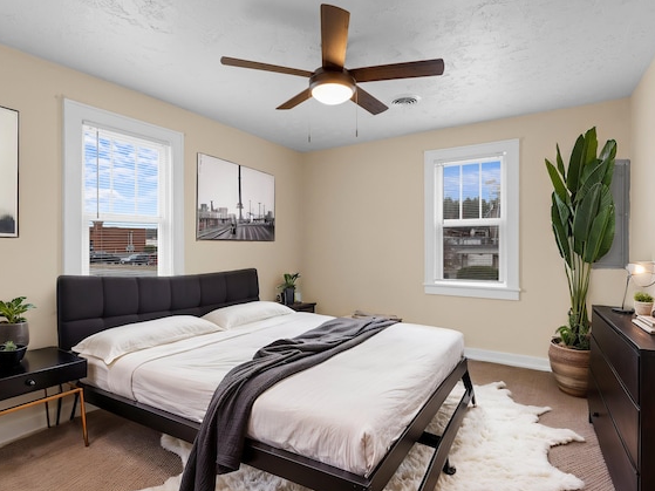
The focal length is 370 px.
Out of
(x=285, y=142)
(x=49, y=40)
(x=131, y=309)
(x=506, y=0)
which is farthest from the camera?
(x=285, y=142)

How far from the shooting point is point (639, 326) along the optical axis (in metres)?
2.11

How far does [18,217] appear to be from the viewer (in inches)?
106

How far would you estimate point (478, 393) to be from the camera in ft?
10.9

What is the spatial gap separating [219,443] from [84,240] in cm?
226

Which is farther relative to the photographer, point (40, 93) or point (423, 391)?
point (40, 93)

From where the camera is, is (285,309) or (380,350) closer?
(380,350)

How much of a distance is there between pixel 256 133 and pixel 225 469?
12.4 feet

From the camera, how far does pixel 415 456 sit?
2275 millimetres

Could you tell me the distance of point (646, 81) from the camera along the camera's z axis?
300 centimetres

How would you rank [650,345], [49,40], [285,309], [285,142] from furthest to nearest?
[285,142], [285,309], [49,40], [650,345]

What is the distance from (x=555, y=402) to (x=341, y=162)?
3.72m

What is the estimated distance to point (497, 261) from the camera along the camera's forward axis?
4.30 metres

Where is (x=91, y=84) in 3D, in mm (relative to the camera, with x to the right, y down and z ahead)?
(-1953, -1332, 3100)

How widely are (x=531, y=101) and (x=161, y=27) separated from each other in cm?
329

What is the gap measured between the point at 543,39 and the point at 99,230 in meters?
3.75

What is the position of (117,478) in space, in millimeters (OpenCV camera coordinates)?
(-1218, 1356, 2162)

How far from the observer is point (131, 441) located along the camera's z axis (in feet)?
8.48

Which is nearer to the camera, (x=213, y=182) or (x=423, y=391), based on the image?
(x=423, y=391)

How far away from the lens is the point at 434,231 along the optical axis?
455cm

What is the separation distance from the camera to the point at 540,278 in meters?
3.95

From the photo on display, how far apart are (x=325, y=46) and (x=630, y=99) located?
327 cm

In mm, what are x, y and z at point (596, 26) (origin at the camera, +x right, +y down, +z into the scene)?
(1743, -1416, 2377)
